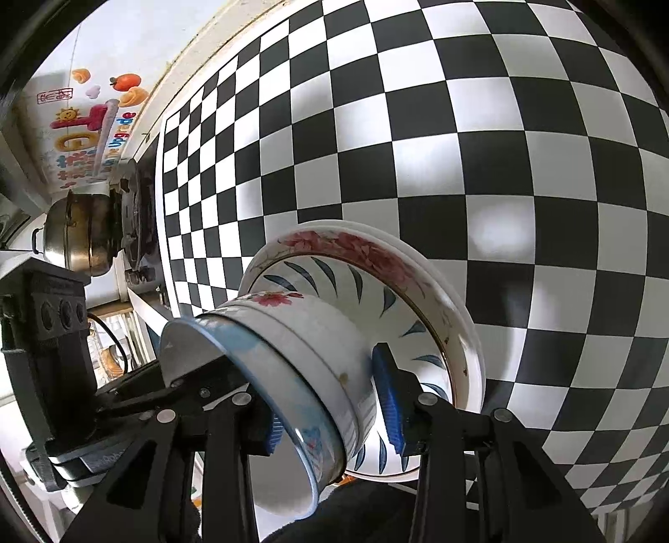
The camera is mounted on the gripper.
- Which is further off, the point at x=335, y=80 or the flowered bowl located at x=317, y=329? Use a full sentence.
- Of the point at x=335, y=80 and the flowered bowl located at x=317, y=329, the more distant from the viewpoint is the point at x=335, y=80.
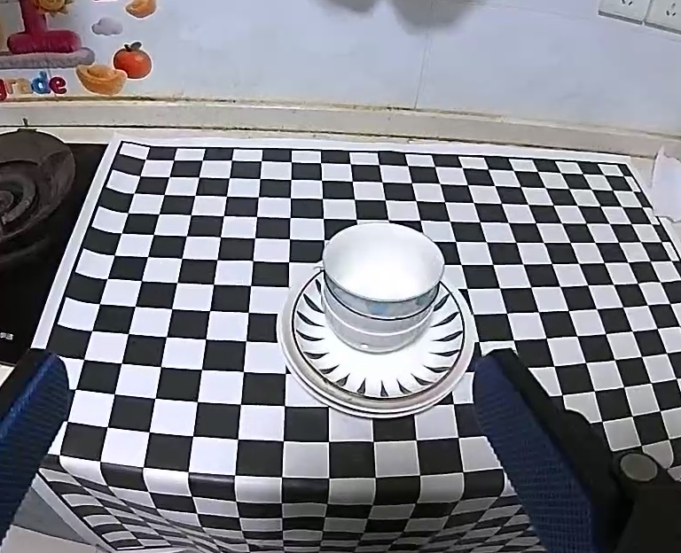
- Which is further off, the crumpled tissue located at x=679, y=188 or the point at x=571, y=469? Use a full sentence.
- Of the crumpled tissue located at x=679, y=188 and the point at x=571, y=469, the more distant from the viewpoint is the crumpled tissue located at x=679, y=188.
